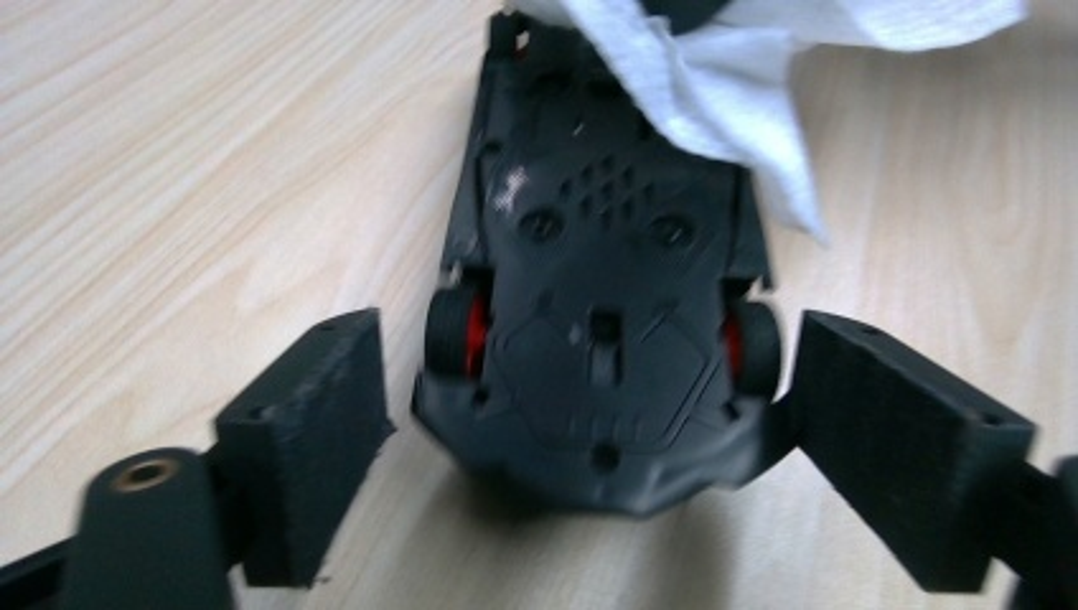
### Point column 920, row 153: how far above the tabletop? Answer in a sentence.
Its height is 0 millimeters.

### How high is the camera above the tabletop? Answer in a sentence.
It's 122 millimeters up.

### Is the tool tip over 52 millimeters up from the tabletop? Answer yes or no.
no

